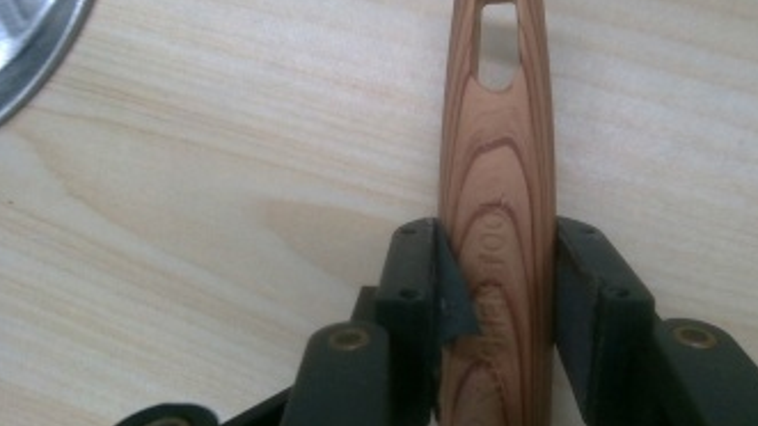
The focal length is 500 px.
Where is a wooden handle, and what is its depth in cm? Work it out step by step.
Position in the image: (495, 156)
Edges: (442, 224), (554, 225)
Span in the image = √((554 − 442)² + (225 − 224)²) = 112 px
Physical span ≈ 2.1 cm
Depth = focal length × physical span ÷ span in the image = 500 × 2.1 ÷ 112 = 9.4 cm
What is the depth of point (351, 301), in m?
0.130
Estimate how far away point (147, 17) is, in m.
0.134
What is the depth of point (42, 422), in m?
0.144
